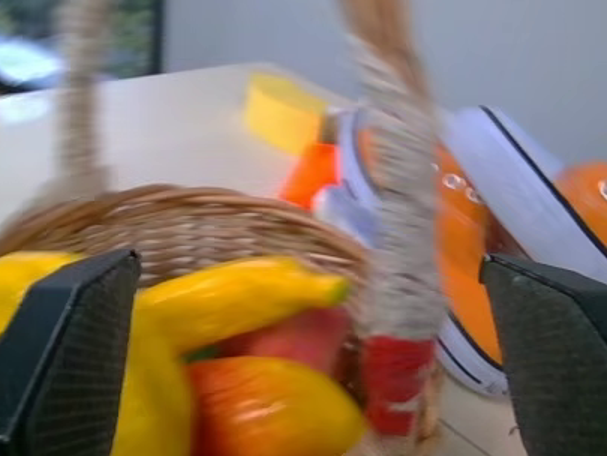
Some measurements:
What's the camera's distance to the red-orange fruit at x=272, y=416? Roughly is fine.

0.21 metres.

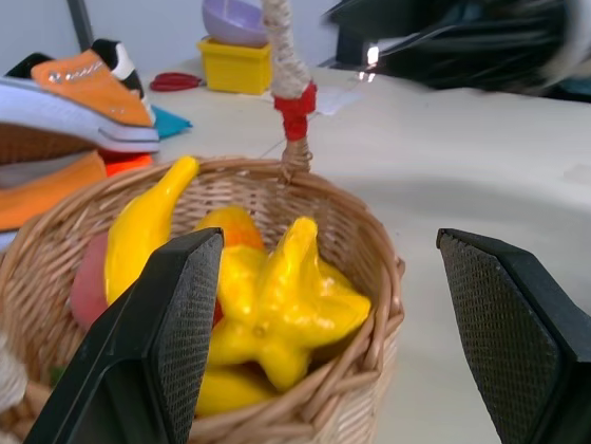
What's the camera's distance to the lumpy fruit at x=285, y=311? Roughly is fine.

0.17 metres.

